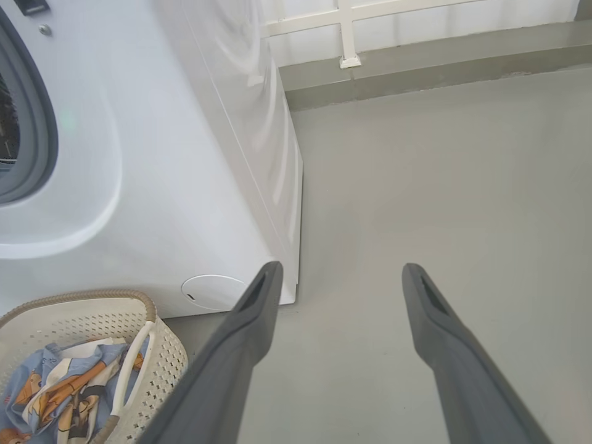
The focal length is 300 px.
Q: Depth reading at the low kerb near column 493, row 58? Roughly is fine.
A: Approximately 843 millimeters.
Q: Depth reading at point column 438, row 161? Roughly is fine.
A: Approximately 672 millimeters.
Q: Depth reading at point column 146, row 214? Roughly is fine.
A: Approximately 350 millimeters.
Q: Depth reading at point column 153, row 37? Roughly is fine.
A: Approximately 219 millimeters.
